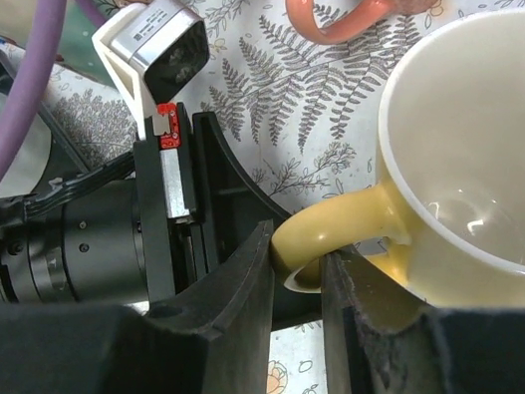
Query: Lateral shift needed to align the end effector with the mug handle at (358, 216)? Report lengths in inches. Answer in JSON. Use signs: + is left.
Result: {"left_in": -0.7}
